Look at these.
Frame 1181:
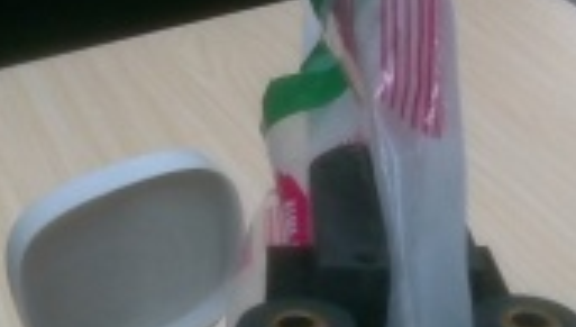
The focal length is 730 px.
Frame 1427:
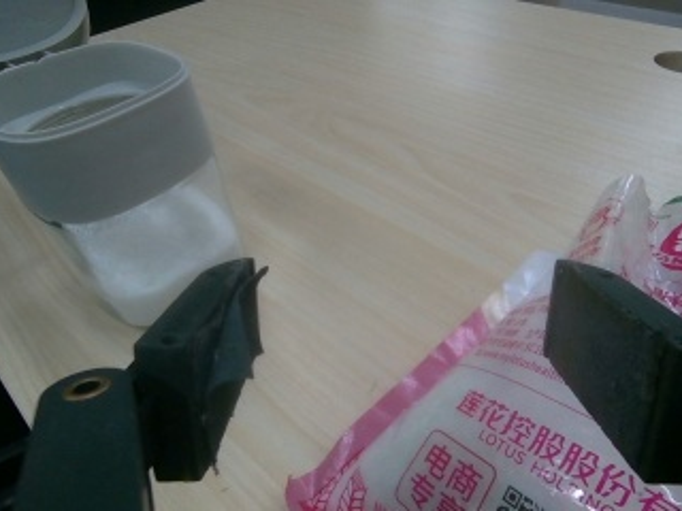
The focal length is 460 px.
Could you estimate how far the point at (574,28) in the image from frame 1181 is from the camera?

64.5cm

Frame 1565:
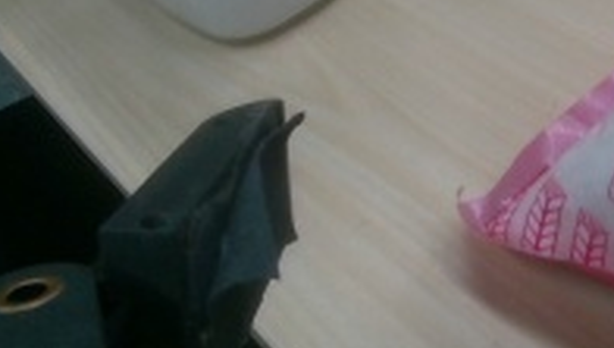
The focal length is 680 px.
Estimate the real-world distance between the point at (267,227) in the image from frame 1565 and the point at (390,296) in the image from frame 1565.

9.4cm

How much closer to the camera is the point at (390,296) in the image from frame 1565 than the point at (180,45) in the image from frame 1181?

41.5cm

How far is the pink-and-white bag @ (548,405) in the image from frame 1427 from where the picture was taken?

12.3cm

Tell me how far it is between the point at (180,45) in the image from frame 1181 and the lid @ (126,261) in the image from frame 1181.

39.0cm

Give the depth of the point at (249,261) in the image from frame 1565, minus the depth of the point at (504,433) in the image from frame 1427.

-3.9cm

